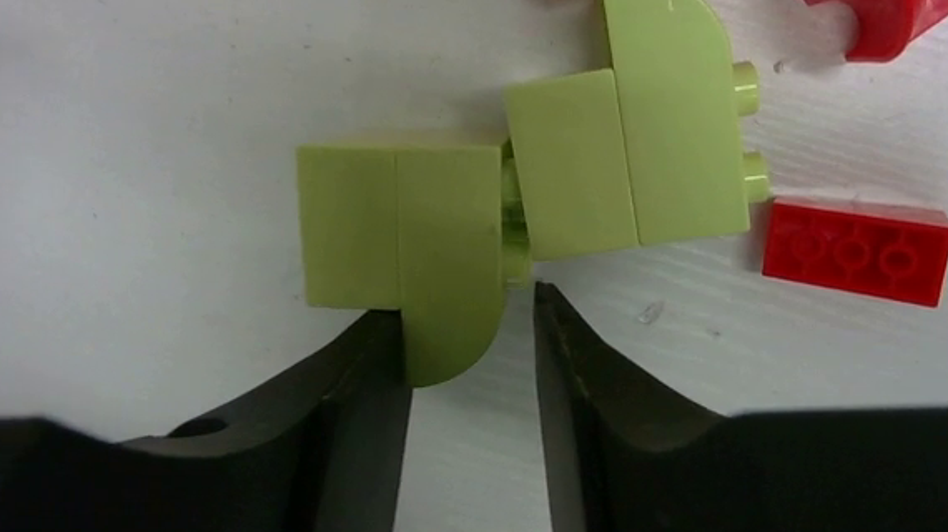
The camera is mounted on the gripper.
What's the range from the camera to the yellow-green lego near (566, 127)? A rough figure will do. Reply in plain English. Relative to the camera, the yellow-green lego near (566, 127) sits at a depth of 4 inches.
